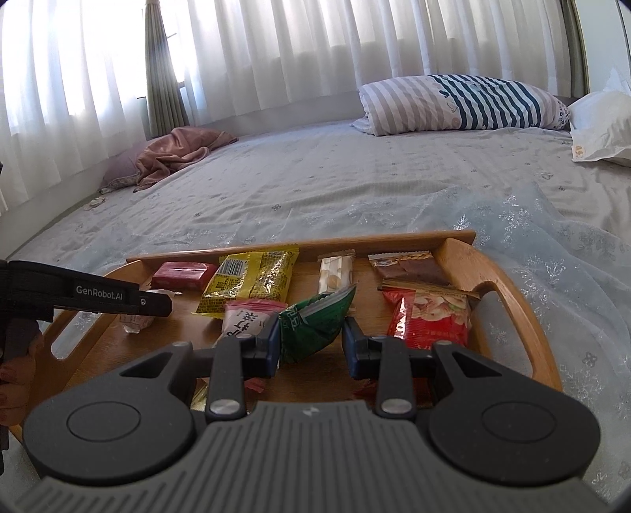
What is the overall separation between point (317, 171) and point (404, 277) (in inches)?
17.14

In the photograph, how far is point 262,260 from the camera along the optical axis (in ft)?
0.806

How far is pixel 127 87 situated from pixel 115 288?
153.4cm

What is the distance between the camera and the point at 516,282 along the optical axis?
189mm

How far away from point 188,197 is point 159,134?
104.7 centimetres

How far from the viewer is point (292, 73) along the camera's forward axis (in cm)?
130.3

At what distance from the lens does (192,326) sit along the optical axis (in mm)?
215

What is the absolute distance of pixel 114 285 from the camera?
15.7 centimetres

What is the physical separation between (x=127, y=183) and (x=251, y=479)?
125.5 cm

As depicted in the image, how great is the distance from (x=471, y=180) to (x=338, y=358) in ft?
1.303

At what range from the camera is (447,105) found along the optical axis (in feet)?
2.772

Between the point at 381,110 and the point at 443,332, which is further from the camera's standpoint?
the point at 381,110

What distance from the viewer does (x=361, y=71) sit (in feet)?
4.051

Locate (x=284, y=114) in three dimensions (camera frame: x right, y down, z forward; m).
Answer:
(-0.149, -0.725, 1.434)

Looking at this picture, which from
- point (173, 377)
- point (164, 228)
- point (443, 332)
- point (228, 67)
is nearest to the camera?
point (173, 377)

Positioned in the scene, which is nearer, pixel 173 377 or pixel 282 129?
pixel 173 377

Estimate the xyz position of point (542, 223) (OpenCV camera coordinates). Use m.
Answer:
(0.211, -0.026, 0.209)

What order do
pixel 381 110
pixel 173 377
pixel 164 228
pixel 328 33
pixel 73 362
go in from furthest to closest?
pixel 328 33 → pixel 381 110 → pixel 164 228 → pixel 73 362 → pixel 173 377

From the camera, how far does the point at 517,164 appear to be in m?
0.481

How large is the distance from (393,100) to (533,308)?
0.910 m

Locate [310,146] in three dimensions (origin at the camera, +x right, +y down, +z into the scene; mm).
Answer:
(-8, -317, 857)

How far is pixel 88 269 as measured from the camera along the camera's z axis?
33.9 cm

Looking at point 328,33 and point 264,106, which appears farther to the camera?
point 264,106
